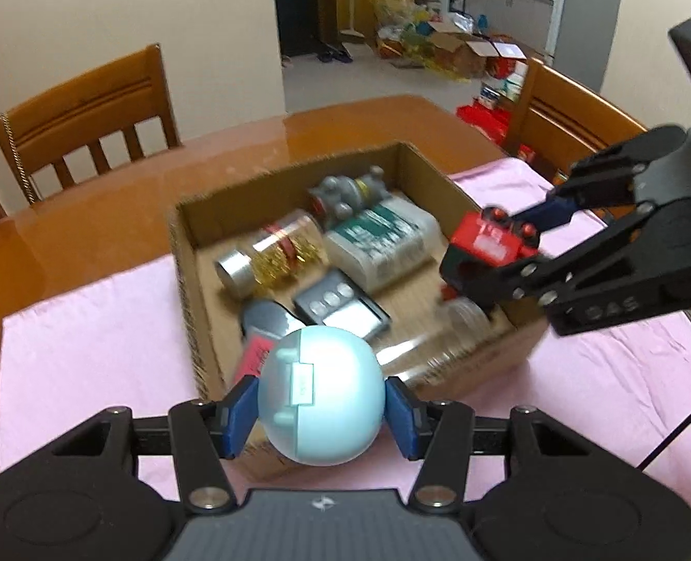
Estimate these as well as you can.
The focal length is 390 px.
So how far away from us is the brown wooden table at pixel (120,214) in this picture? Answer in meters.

Depth: 0.441 meters.

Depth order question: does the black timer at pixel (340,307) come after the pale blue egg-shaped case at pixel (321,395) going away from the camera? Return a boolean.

true

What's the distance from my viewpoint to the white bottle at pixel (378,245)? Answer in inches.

Roughly 12.2 inches from the viewpoint.

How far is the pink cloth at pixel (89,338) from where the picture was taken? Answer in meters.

I'd say 0.316 meters.

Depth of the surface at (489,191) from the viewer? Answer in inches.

Roughly 18.2 inches from the viewpoint.

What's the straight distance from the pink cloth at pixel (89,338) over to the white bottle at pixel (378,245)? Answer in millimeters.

Just about 291 millimeters.

